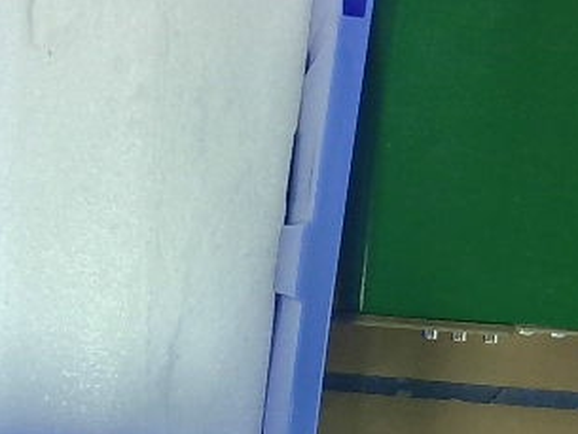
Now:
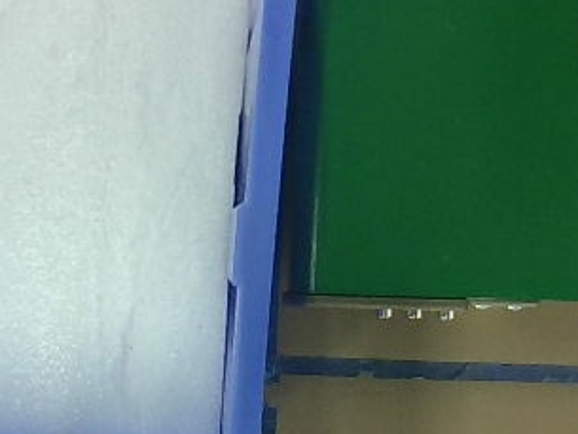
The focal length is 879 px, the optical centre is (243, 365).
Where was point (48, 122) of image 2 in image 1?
[108, 132]
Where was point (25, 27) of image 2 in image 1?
[91, 39]
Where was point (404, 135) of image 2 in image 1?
[459, 161]
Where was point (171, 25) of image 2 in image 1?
[233, 44]
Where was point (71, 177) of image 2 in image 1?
[127, 187]
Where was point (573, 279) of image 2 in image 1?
out of view
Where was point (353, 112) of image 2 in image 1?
[410, 137]
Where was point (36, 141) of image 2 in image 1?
[96, 150]
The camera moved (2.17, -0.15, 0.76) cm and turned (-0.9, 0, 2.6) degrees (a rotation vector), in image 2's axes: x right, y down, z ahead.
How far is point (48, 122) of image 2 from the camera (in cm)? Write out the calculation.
In image 1: (108, 132)
Lens distortion: small
Without the rotation = (108, 132) rotated by (0.9, 0, -2.6) degrees = (97, 124)
Disparity in x = 97 - 48 = 49 px
Pixels from centre = 97 - 243 = -146 px
Depth = (focal length · move right - pixels from centre · move ahead) / disparity = (879 · 2.17 - (-146) · 0.76) / 49 = (1907.43 - (-110.96)) / 49 = 2018.39 / 49 = 41.2 cm
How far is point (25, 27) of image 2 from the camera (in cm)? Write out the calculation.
In image 1: (91, 39)
Lens distortion: small
Without the rotation = (91, 39) rotated by (0.9, 0, -2.6) degrees = (75, 31)
Disparity in x = 75 - 25 = 50 px
Pixels from centre = 75 - 243 = -168 px
Depth = (focal length · move right - pixels from centre · move ahead) / disparity = (879 · 2.17 - (-168) · 0.76) / 50 = (1907.43 - (-127.68)) / 50 = 2035.11 / 50 = 40.7 cm
